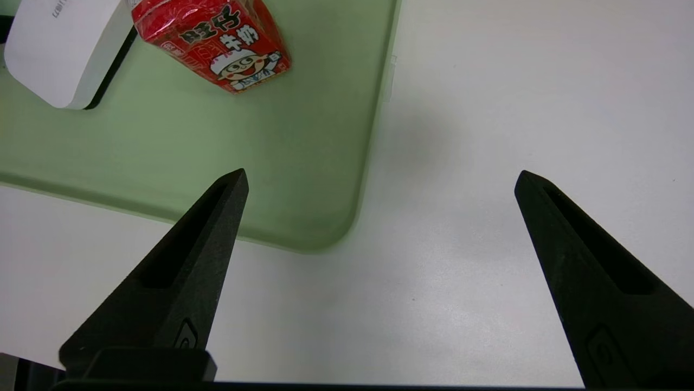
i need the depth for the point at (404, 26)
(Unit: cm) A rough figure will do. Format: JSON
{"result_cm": 23}
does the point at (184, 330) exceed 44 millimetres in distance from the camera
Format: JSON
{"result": true}
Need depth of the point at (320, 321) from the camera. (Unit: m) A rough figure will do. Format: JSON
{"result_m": 0.25}
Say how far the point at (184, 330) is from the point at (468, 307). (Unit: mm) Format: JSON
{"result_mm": 204}
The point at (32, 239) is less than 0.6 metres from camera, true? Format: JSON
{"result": true}
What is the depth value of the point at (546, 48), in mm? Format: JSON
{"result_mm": 219}
